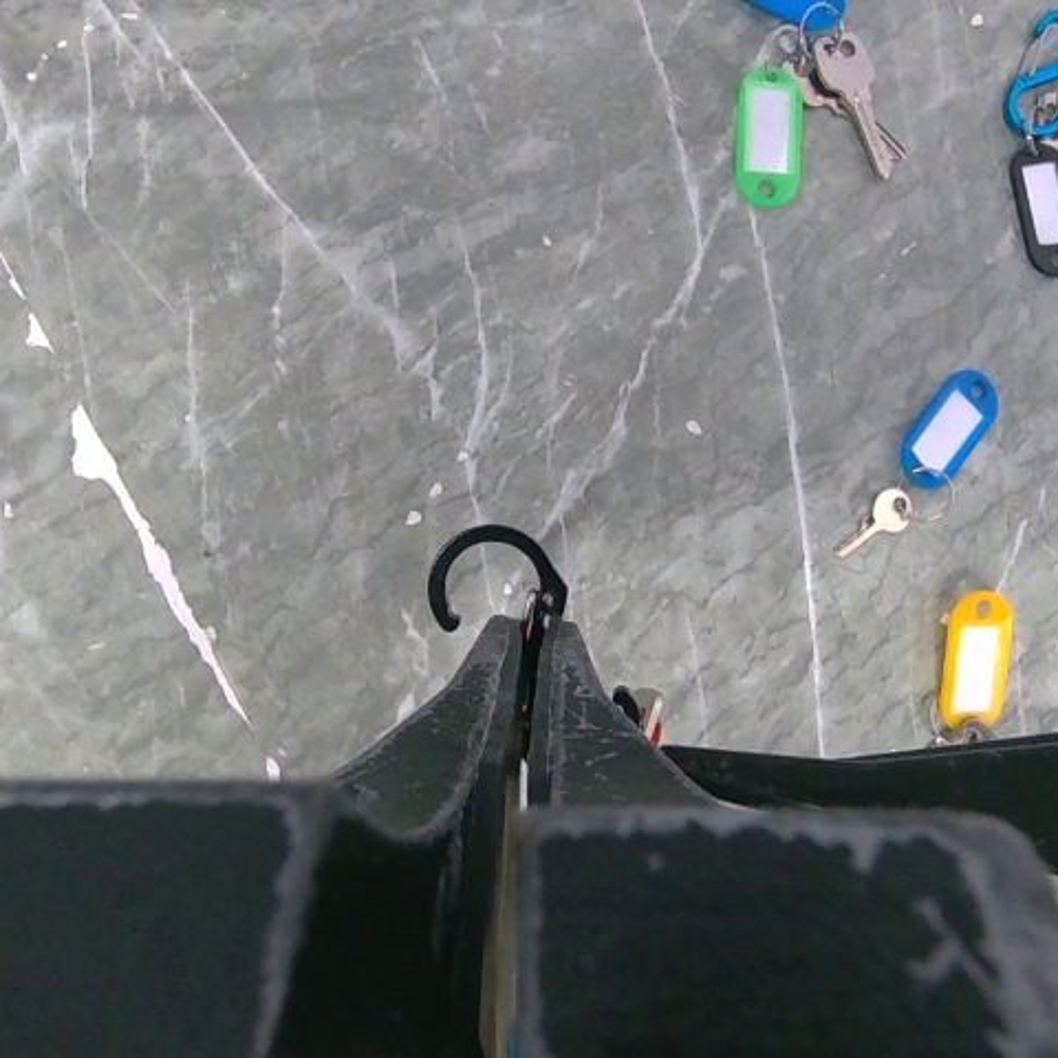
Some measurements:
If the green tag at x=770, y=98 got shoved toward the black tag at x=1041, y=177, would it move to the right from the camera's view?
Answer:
Yes
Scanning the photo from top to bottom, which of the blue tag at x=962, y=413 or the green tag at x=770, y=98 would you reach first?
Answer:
The green tag
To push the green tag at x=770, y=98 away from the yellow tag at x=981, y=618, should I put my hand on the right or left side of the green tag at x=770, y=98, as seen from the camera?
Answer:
Right
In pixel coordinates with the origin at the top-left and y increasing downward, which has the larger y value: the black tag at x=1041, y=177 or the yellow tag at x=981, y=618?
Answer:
The yellow tag
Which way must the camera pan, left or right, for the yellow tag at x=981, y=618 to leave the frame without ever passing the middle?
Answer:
Left
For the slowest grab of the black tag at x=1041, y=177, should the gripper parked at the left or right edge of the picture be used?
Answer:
Left
